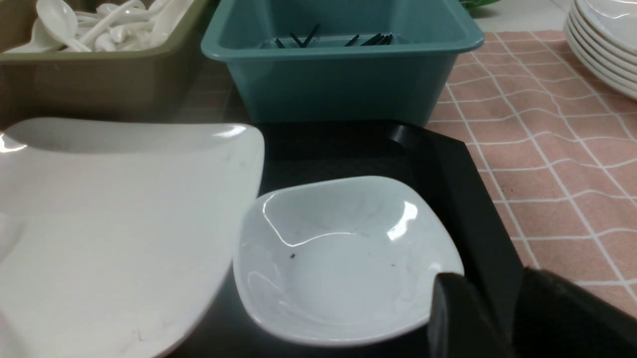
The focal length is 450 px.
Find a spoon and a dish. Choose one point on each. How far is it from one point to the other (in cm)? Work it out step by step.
Spoon: pixel (60, 24), depth: about 50.3 cm
Dish: pixel (346, 250), depth: about 30.9 cm
Gap across the image: about 38.2 cm
Depth gap = 50.3 - 30.9 = 19.4 cm
Straight-line distance = sqrt(gap across the image^2 + depth gap^2) = sqrt(38.2^2 + 19.4^2) = 42.8 cm
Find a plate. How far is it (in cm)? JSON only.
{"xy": [129, 194], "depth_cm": 36.1}
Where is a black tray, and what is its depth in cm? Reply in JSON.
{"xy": [317, 152], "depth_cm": 40.4}
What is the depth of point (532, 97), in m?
0.466
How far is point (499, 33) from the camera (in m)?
0.609
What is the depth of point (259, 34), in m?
0.570
